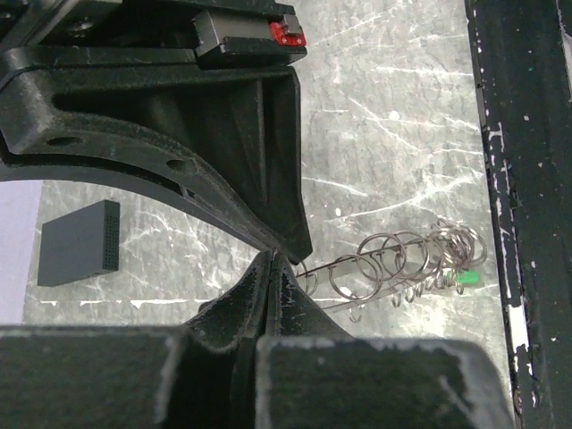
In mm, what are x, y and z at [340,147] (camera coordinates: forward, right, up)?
(393, 56, 69)

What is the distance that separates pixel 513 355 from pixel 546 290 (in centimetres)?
5.3

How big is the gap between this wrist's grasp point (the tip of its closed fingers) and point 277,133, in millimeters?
53

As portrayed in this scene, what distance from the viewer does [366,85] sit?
1.286 ft

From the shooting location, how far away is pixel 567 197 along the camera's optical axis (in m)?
0.28

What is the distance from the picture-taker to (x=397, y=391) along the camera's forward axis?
0.101ft

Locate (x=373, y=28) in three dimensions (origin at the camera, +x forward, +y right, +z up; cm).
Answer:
(40.2, 9.1, 19.5)

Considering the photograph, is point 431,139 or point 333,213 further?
point 333,213

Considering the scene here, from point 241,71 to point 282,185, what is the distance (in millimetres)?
51

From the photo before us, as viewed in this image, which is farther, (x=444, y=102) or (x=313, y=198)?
(x=313, y=198)

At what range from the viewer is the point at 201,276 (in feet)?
1.49

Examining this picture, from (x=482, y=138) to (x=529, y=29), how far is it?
10.0cm

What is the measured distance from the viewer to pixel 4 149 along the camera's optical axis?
100 millimetres

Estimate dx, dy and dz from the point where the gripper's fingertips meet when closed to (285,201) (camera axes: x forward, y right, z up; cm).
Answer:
(1.0, 0.5, 2.4)

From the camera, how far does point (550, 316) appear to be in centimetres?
27.4

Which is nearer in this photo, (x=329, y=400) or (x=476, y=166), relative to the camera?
(x=329, y=400)

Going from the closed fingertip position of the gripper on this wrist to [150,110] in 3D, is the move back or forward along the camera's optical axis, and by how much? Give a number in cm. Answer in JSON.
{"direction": "back", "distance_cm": 4.5}

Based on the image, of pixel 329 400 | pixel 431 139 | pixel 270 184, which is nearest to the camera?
pixel 329 400

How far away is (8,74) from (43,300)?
0.65 meters

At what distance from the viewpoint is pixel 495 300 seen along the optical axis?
29.5 cm

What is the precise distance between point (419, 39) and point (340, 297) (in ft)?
0.85

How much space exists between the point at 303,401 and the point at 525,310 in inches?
12.38

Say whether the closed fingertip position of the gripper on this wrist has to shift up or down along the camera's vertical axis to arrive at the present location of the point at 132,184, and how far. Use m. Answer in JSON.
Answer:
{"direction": "up", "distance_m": 0.028}

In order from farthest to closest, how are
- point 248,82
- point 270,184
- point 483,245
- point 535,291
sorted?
1. point 483,245
2. point 535,291
3. point 270,184
4. point 248,82

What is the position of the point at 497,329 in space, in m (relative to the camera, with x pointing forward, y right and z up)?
(0.291, 0.162, -0.088)

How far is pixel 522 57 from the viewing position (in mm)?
319

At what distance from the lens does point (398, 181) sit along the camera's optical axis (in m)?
0.35
